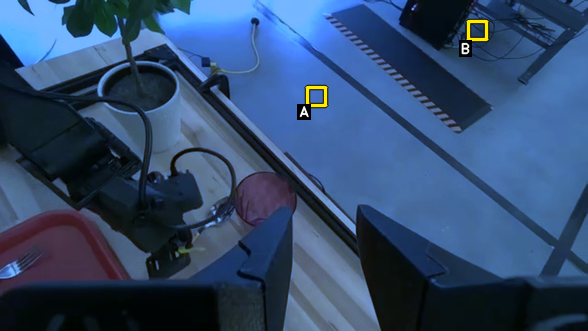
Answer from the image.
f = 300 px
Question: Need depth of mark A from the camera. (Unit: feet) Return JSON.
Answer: {"estimate_ft": 6.6}

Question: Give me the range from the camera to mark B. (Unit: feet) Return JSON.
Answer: {"estimate_ft": 9.1}

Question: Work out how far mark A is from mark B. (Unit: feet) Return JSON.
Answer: {"estimate_ft": 6.3}

